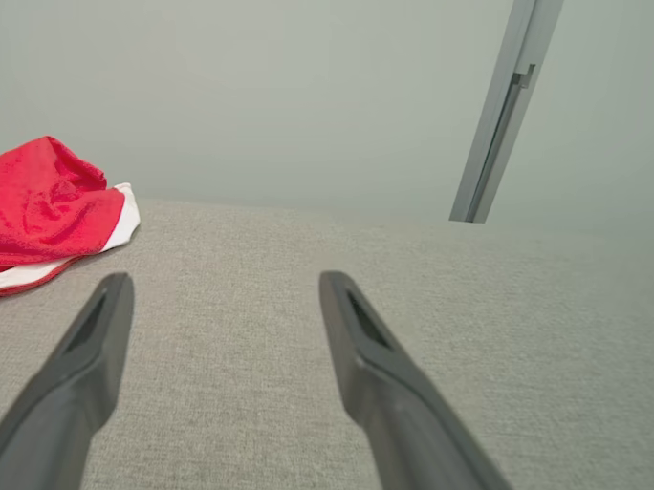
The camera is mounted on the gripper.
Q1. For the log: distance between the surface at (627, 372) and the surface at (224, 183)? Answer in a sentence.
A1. The segment joining the surface at (627, 372) and the surface at (224, 183) has a length of 570 millimeters.

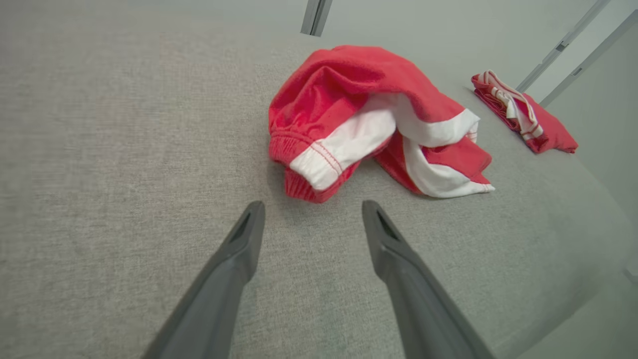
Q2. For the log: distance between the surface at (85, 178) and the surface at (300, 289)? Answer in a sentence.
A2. The segment joining the surface at (85, 178) and the surface at (300, 289) has a length of 138 millimeters.

